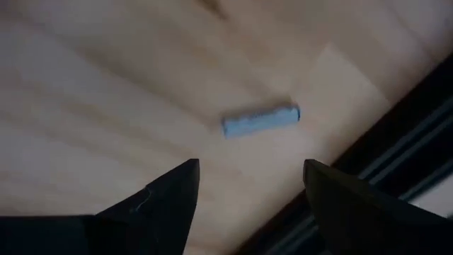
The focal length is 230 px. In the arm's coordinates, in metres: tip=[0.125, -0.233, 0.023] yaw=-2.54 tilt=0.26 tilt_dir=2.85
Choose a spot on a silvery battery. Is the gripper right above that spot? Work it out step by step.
Silvery battery: pixel (261, 121)
Spot straight below the gripper: (237, 132)
Gap right in the picture ~ 0.013 m
Gap up in the picture ~ 0.005 m
Picture right, in the arm's axes = (cos(yaw), sin(yaw)) = (cos(-2.54), sin(-2.54)) = (-0.824, -0.566)
Picture up, in the arm's axes = (-sin(yaw), cos(yaw)) = (0.566, -0.824)
Move = gap right * picture right + gap up * picture up = 0.013 * (-0.824, -0.566) + 0.005 * (0.566, -0.824) = (-0.008, -0.011) m
New position = tip + move = (0.125, -0.233) + (-0.008, -0.011) = (0.117, -0.244) m
Length of the move = sqrt((-0.008)**2 + (-0.011)**2) = 0.014 m
Lined up (within 0.02 m)? 0.014 < 0.02, so yes
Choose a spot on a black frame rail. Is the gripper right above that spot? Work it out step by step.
Black frame rail: pixel (396, 176)
Spot straight below the gripper: (237, 132)
Gap right in the picture ~ 0.114 m
Gap up in the picture ~ -0.041 m
Picture right, in the arm's axes = (cos(yaw), sin(yaw)) = (cos(-2.54), sin(-2.54)) = (-0.824, -0.566)
Picture up, in the arm's axes = (-sin(yaw), cos(yaw)) = (0.566, -0.824)
Move = gap right * picture right + gap up * picture up = 0.114 * (-0.824, -0.566) + (-0.041) * (0.566, -0.824) = (-0.117, -0.031) m
New position = tip + move = (0.125, -0.233) + (-0.117, -0.031) = (0.008, -0.264) m
Length of the move = sqrt((-0.117)**2 + (-0.031)**2) = 0.121 m
Lined up (within 0.02 m)? 0.121 >= 0.02, so no
